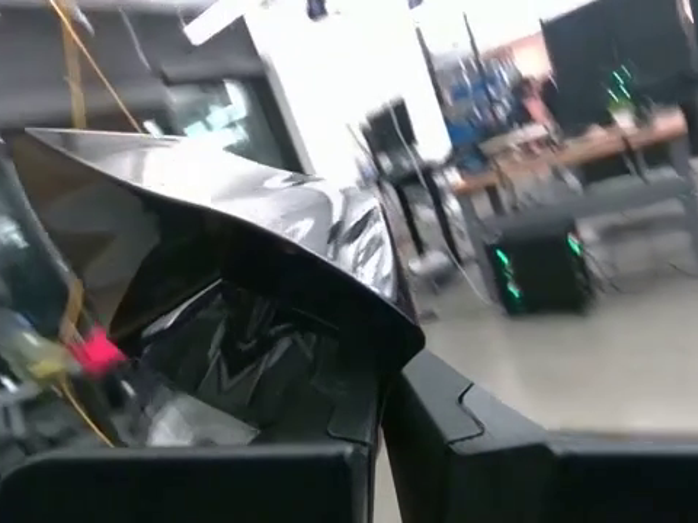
What's the depth of the spot at pixel (x=266, y=141) in this frame (metres)? -> 5.11 m
Distance of the spot at pixel (x=499, y=464) from the lens (metres)? -> 0.04 m
I want the one farther from the camera, the spot at pixel (x=502, y=429) or the spot at pixel (x=458, y=350). -> the spot at pixel (x=458, y=350)
The spot at pixel (x=573, y=311) — depth (metres)? -> 2.64 m
Estimate the distance from the camera to the spot at pixel (x=538, y=365). (Unit: metres) -> 2.31 m
Tell me if the spot at pixel (x=240, y=98) is nearer to the camera than 8 m. -> yes
Let me check the distance from the spot at pixel (x=573, y=311) to the spot at pixel (x=502, y=429). (Unit: metres) -> 2.86 m
